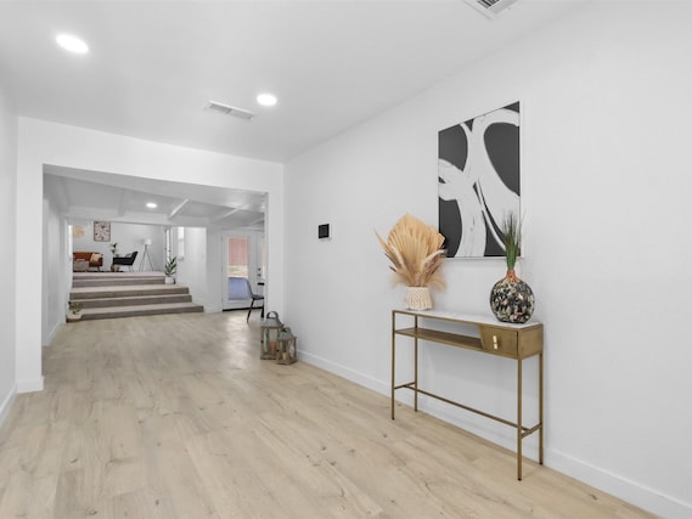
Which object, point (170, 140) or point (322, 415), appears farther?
point (170, 140)

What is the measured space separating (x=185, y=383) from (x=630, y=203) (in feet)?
12.3

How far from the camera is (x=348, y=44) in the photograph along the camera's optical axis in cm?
232

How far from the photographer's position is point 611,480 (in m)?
1.83

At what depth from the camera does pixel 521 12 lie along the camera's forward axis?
205 cm

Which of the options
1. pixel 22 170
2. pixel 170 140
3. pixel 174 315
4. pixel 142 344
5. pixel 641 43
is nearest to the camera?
pixel 641 43

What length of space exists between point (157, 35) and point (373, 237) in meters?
2.17

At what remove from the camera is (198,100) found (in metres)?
3.06

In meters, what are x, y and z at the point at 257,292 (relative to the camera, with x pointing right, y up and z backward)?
(-2.35, -0.87, -9.83)

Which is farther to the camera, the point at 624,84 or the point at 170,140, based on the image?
the point at 170,140

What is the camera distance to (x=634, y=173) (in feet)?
5.86

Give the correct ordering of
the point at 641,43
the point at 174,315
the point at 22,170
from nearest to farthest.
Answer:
1. the point at 641,43
2. the point at 22,170
3. the point at 174,315

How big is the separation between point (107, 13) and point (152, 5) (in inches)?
11.0

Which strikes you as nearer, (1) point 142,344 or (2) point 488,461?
(2) point 488,461

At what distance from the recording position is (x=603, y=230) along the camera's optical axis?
1890 millimetres

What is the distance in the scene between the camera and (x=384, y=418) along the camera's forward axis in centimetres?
276

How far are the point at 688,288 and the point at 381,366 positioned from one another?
2.25m

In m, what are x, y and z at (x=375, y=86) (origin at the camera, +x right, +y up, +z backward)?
(0.23, 1.34, -2.87)

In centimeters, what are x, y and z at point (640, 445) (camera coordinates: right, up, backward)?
(140, -88, -175)

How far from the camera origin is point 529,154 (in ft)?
7.25

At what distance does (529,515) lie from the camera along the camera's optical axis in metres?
1.67

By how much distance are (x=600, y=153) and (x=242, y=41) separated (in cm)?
214

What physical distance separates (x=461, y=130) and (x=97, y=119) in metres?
3.23
